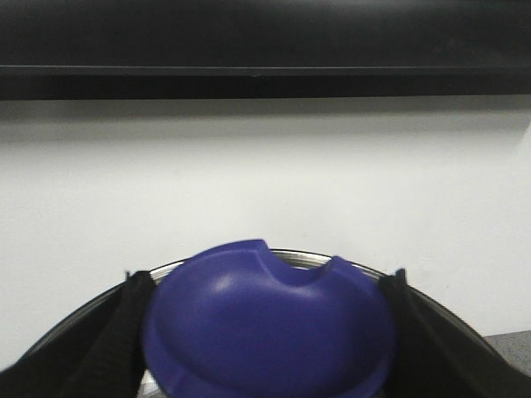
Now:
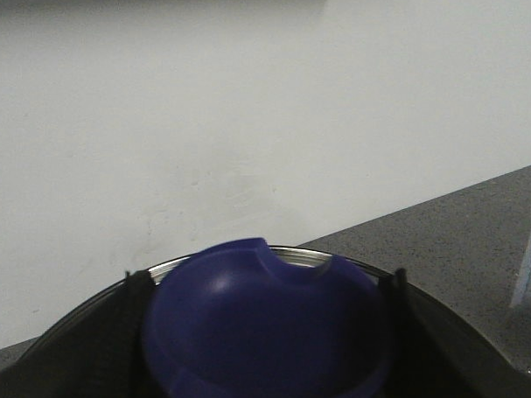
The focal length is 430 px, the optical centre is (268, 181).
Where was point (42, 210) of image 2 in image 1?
hidden
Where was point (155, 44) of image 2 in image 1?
[381, 164]
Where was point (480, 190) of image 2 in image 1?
out of view
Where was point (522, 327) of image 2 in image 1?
out of view
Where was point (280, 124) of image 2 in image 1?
[464, 233]
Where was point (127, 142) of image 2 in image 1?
[344, 232]
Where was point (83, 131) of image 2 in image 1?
[318, 221]
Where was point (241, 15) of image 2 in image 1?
[450, 147]
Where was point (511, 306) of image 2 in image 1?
out of view
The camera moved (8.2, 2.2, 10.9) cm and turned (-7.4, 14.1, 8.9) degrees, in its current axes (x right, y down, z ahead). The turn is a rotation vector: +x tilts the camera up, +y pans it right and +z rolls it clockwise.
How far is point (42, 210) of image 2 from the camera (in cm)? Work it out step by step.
Same point in image 1: hidden, so can't triangulate
Estimated depth ≈ 32.9 cm
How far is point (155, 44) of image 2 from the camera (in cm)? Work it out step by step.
Same point in image 1: (381, 164)
Lens distortion: small
Without the rotation = (381, 164) rotated by (7.4, -14.1, -8.9) degrees = (266, 100)
Shift in x = 266 - 155 = 111 px
Pixels from centre = 266 - 268 = -2 px
Depth = (focal length · move right - pixels from centre · move ahead) / shift = (430 · 8.2 - (-2) · 10.9) / 111 = (3526 - (-21.8)) / 111 = 3547.8 / 111 = 32.0 cm
